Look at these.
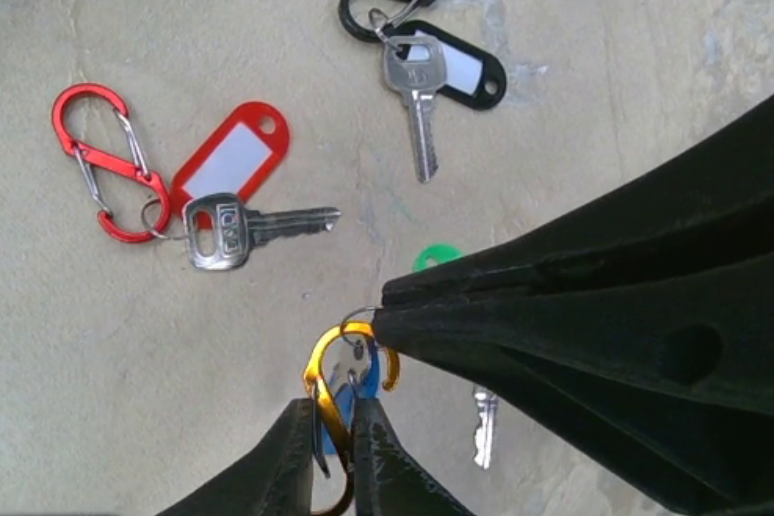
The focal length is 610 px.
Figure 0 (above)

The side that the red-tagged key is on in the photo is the left.
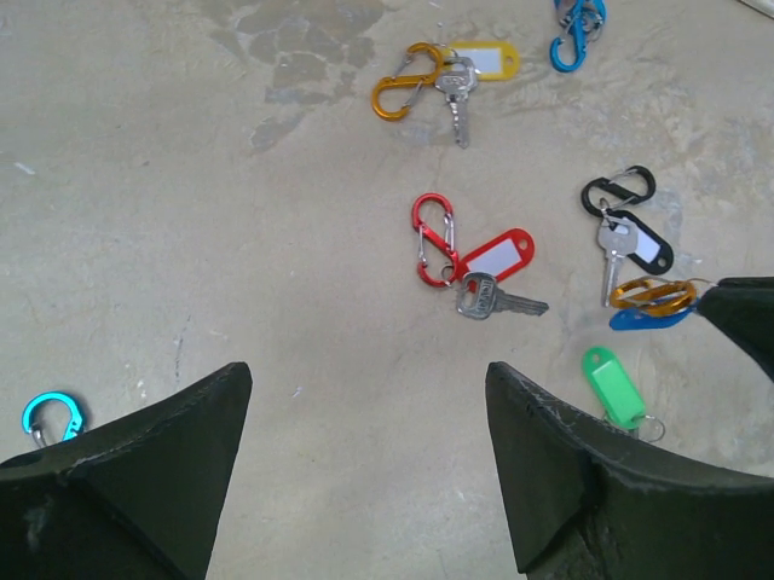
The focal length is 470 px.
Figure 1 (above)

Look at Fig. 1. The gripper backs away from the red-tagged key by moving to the left.
